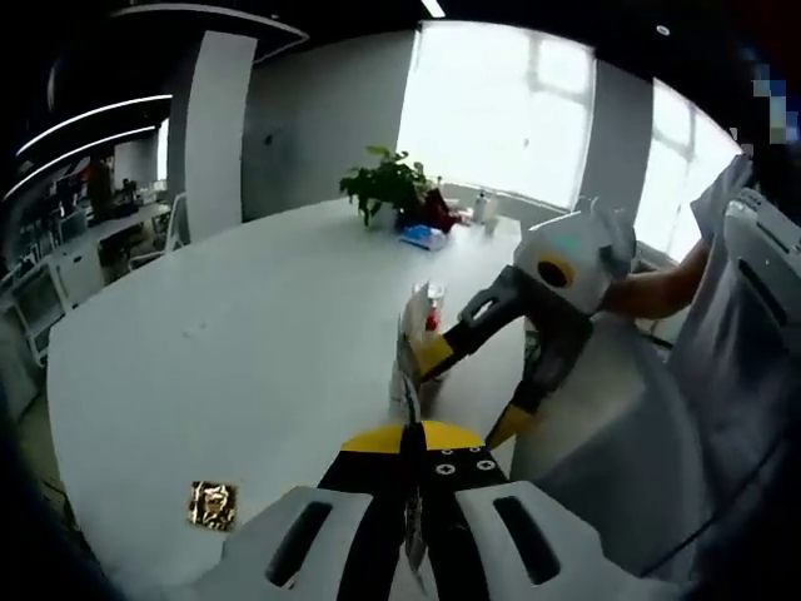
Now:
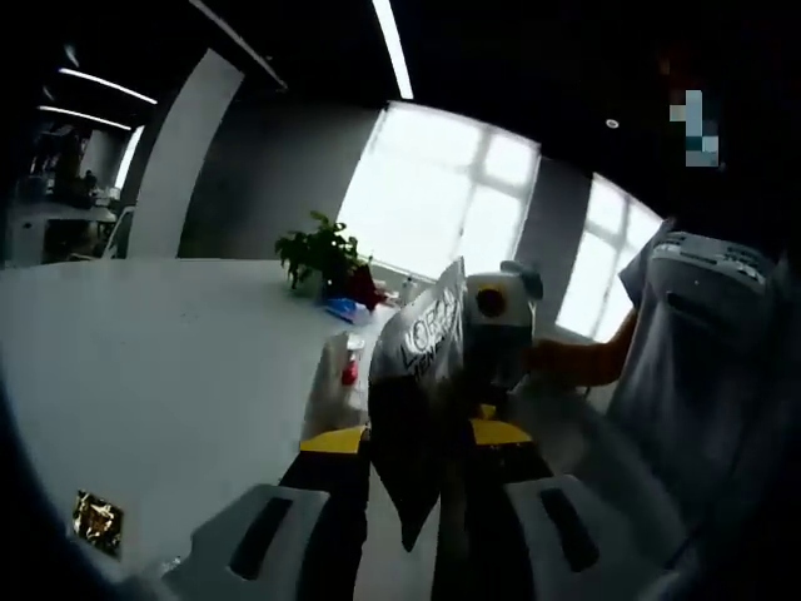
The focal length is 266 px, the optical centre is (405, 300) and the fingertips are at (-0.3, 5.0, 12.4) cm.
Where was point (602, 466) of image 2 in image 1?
[652, 418]
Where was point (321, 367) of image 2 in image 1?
[403, 323]
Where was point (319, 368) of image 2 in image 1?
[402, 324]
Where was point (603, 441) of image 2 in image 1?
[660, 389]
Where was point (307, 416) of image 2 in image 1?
[395, 365]
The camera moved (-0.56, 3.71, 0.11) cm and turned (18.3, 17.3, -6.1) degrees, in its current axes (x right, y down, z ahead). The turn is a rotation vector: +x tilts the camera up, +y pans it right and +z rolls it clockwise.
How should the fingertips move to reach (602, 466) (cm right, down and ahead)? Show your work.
In image 1: (652, 418)
Lens distortion: significant, but it mostly cancels in the depth
Without the rotation = (652, 418) rotated by (-18.3, -17.3, 6.1) degrees = (549, 523)
Parallax in y = 523 - 466 = 57 px
Pixels from centre = 523 - 300 = 223 px
Depth = (focal length · move down - pixels from centre · move ahead) / parallax = (266 · 3.71 - 223 · 0.11) / 57 = (986.86 - 24.53) / 57 = 962.33 / 57 = 16.9 cm
Right of the camera ≈ 19.6 cm
Down from the camera ≈ 16.6 cm
From the fingertips = (right, down, depth) - fingertips = (19.6, 16.6, 16.9) - (-0.3, 5.0, 12.4) = (19.9, 11.6, 4.5) cm
Is that point where the fingertips would close? no
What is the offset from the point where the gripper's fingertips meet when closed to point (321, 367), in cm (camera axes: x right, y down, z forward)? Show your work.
In image 1: (403, 323)
Lens distortion: too large to triangulate
Depth by eye ≈ 22.8 cm
Right of the camera ≈ -7.7 cm
Down from the camera ≈ 6.1 cm
From the fingertips = (right, down, depth) - fingertips = (-7.7, 6.1, 22.8) - (-0.3, 5.0, 12.4) = (-7.4, 1.1, 10.4) cm
Is that point where the fingertips would close? no
